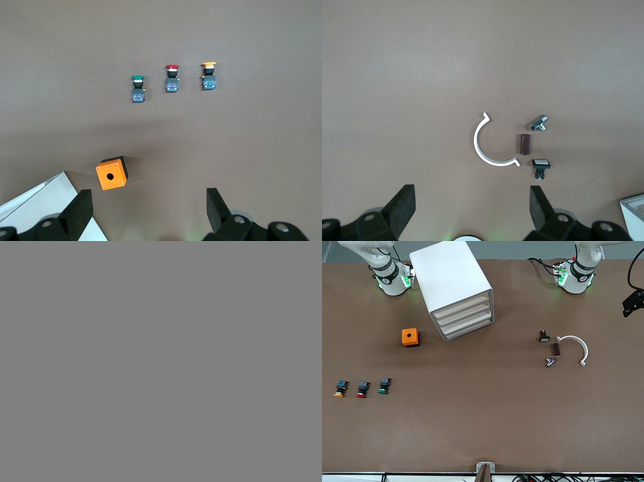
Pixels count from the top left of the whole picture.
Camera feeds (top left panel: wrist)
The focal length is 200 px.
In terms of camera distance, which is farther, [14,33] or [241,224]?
[14,33]

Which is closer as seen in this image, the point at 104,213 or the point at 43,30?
the point at 43,30

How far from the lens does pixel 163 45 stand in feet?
1.895

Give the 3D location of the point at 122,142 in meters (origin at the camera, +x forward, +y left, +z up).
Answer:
(0.634, 0.131, -0.069)

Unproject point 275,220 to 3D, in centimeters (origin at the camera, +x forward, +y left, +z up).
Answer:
(66.0, -38.8, -34.1)

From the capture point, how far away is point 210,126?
24.18 inches

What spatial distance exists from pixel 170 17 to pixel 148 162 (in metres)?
0.451

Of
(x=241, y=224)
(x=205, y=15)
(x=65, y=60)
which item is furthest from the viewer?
(x=65, y=60)

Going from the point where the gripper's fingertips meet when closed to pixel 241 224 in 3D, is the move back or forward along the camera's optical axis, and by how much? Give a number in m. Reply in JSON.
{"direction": "back", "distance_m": 0.064}

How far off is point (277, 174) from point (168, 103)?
0.430m

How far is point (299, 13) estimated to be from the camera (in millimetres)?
549

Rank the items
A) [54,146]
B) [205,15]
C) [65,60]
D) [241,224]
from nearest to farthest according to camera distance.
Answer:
1. [241,224]
2. [205,15]
3. [65,60]
4. [54,146]

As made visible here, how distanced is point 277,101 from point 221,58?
0.220m

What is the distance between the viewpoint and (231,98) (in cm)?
59.7

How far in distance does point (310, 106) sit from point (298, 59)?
0.148m

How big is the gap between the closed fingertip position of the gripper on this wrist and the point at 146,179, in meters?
0.508

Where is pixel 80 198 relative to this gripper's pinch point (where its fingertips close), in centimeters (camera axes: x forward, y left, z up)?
(-3.4, 4.4, 0.8)

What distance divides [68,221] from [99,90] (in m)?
0.537

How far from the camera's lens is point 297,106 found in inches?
23.35

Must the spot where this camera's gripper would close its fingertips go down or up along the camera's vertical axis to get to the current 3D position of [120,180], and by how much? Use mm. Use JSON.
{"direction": "down", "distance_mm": 118}

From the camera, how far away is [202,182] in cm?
64.7

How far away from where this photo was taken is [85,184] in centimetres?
66.3

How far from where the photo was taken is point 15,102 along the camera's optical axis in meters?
0.623

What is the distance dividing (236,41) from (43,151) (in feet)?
2.323

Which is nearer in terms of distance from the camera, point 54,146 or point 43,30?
point 43,30

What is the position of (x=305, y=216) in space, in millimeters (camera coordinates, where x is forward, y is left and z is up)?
(653, -484, -323)

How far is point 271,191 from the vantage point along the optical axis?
0.643 m
